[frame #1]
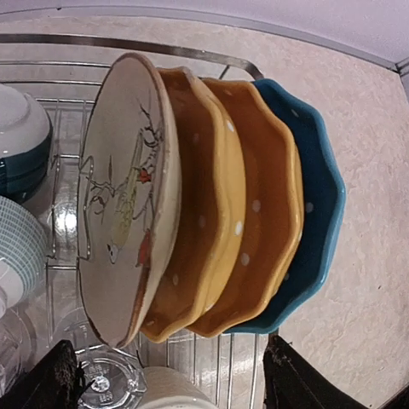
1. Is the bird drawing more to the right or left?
left
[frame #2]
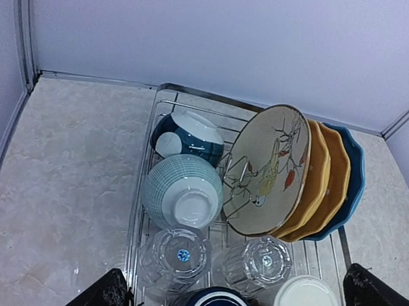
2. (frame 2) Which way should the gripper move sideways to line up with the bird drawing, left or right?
right
